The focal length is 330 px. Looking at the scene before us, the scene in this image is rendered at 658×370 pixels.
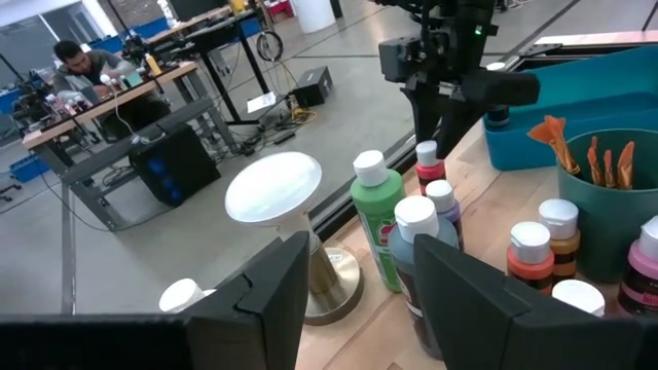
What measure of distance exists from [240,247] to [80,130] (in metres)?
1.551

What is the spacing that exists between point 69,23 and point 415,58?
583.5 cm

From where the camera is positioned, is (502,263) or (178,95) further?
(178,95)

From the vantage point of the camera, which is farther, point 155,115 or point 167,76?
point 155,115

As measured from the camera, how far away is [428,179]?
0.410m

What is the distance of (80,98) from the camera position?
2.326 m

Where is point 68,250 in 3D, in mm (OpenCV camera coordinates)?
(-2041, 481, 2551)

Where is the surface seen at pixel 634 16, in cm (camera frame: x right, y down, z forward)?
(231.9, -131.1, 253.1)

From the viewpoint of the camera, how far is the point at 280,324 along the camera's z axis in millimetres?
70

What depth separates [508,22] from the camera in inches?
134.90

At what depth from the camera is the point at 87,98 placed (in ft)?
7.791

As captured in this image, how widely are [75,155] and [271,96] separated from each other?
1735mm

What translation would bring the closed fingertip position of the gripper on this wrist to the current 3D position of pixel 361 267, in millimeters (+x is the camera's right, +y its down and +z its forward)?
(26, 79, 300)

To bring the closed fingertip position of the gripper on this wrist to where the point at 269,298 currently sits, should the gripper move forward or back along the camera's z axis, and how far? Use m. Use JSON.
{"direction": "back", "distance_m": 0.045}

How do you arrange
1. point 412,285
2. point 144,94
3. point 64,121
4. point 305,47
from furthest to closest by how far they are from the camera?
point 305,47
point 144,94
point 64,121
point 412,285

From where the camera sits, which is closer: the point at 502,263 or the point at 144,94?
the point at 502,263

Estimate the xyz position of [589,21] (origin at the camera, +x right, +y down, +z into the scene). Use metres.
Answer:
(2.150, -1.394, 2.749)

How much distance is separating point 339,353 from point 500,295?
0.305 metres

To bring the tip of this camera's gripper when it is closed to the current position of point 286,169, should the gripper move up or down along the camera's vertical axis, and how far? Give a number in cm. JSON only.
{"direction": "up", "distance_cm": 3.7}

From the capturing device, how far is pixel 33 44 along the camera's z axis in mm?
4210

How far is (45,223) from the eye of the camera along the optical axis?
311.0 centimetres

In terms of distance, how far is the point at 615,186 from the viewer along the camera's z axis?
26.7 cm

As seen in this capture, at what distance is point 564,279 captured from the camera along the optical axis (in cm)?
28.3

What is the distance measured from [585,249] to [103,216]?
297.5 cm

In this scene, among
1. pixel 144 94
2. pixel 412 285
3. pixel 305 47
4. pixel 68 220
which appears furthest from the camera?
pixel 305 47

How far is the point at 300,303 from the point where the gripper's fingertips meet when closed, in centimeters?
3.0

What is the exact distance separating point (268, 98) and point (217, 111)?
0.721 meters
